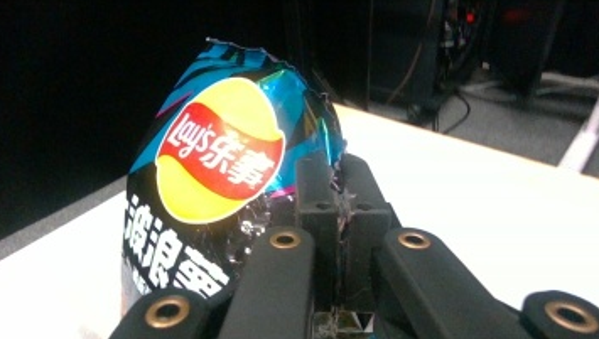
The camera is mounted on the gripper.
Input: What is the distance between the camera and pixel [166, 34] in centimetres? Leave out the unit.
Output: 114.5
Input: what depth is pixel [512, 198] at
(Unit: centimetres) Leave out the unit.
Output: 33.9
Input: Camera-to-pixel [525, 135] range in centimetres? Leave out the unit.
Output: 150.3
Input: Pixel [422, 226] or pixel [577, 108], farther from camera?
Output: pixel [577, 108]
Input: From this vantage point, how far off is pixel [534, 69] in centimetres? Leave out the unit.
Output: 139.3
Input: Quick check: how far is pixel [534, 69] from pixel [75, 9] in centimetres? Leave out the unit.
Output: 154.8
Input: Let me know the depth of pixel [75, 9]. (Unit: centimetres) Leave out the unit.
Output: 95.3
